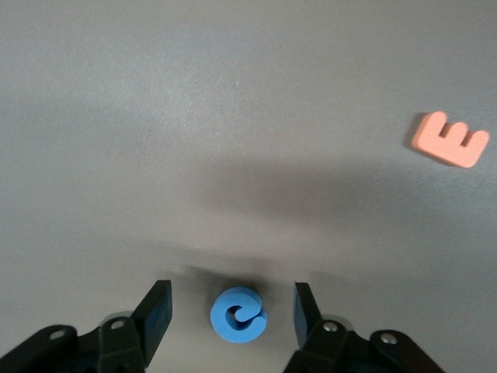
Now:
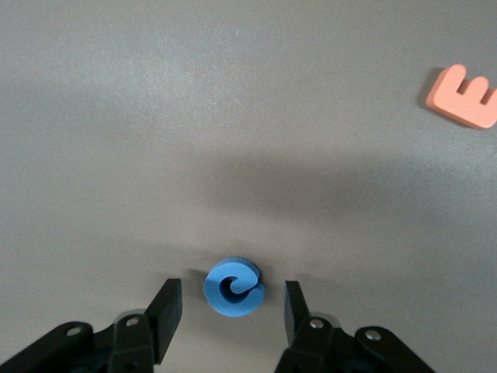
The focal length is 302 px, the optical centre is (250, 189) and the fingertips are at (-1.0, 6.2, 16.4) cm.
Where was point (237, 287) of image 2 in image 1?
[241, 315]
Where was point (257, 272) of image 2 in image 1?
[260, 301]
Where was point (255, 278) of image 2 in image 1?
[258, 307]
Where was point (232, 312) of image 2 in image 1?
[236, 339]
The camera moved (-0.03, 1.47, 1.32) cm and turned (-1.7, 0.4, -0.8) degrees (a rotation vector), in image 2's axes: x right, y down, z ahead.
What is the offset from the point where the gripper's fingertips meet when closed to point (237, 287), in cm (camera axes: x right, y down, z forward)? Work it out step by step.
Same point in image 1: (241, 315)
Lens distortion: small
Without the rotation = (241, 315) rotated by (1.7, -0.4, 0.8) degrees = (237, 304)
Parallax in y = 304 − 287 = 17 px
Pixels from centre = 304 − 189 = 115 px
Depth = (focal length × move down − pixels from centre × move ahead) / parallax = (302 × 1.47 − 115 × 1.32) / 17 = (443.94 − 151.8) / 17 = 292.14 / 17 = 17.2 cm
Right of the camera = (x − centre x) × depth / focal length = (237 − 250) × 17.2 / 302 = -0.7 cm
Down from the camera = (y − centre y) × depth / focal length = (287 − 189) × 17.2 / 302 = 5.6 cm
From the fingertips = (right, down, depth) − fingertips = (-0.7, 5.6, 17.2) − (-1.0, 6.2, 16.4) = (0.3, -0.6, 0.8) cm
Would closing now pinch that exact spot? maybe
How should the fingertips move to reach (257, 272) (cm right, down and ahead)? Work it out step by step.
Same point in image 1: (260, 301)
Lens distortion: small
Without the rotation = (260, 301) rotated by (1.7, -0.4, 0.8) degrees = (256, 291)
Parallax in y = 291 − 272 = 19 px
Pixels from centre = 291 − 189 = 102 px
Depth = (focal length × move down − pixels from centre × move ahead) / parallax = (302 × 1.47 − 102 × 1.32) / 19 = (443.94 − 134.64) / 19 = 309.3 / 19 = 16.3 cm
Right of the camera = (x − centre x) × depth / focal length = (257 − 250) × 16.3 / 302 = 0.4 cm
Down from the camera = (y − centre y) × depth / focal length = (272 − 189) × 16.3 / 302 = 4.5 cm
From the fingertips = (right, down, depth) − fingertips = (0.4, 4.5, 16.3) − (-1.0, 6.2, 16.4) = (1.4, -1.7, -0.1) cm
Would closing now pinch that exact spot? maybe
